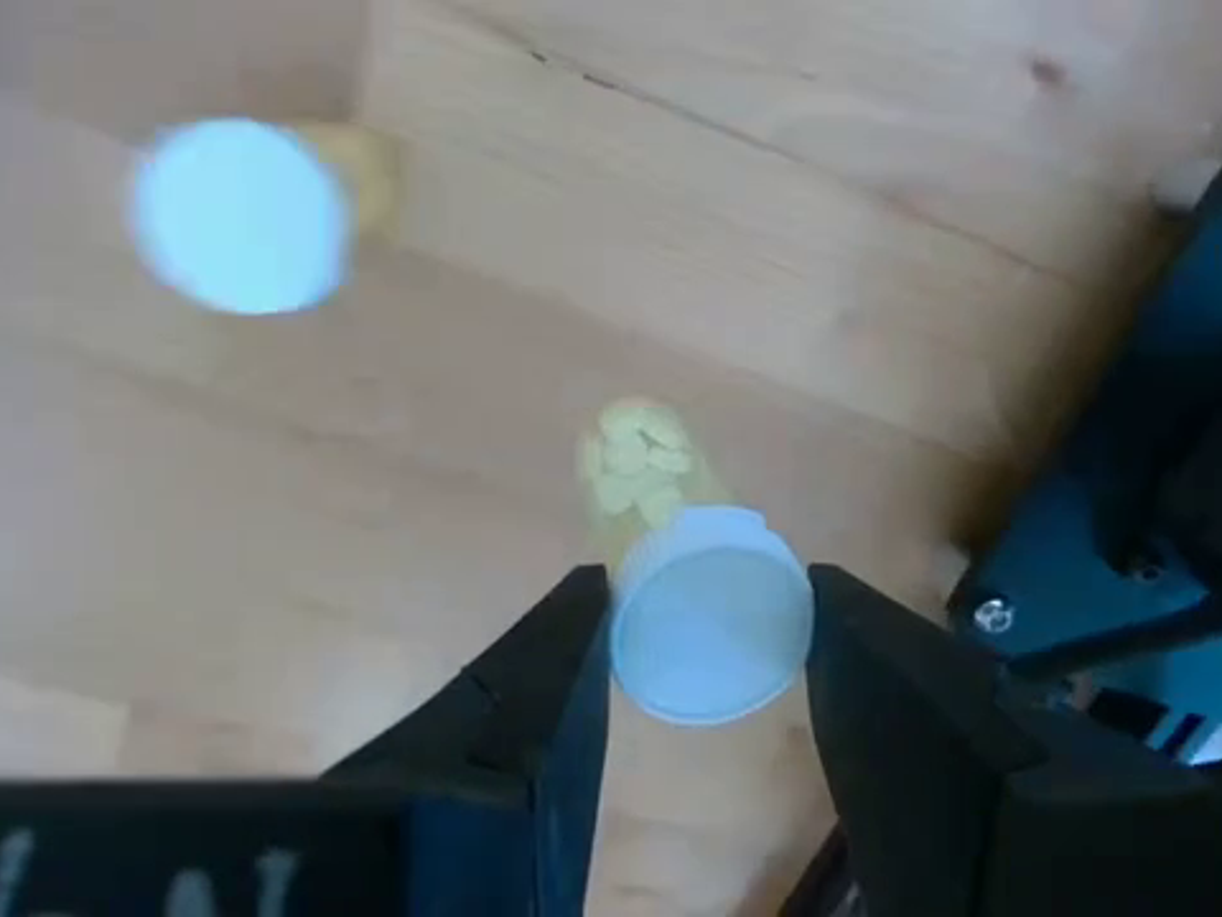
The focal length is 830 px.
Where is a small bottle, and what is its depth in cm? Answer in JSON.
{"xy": [709, 576], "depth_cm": 9.6}
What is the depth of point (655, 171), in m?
0.175
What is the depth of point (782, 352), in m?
0.194
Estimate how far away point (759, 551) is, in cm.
9.6
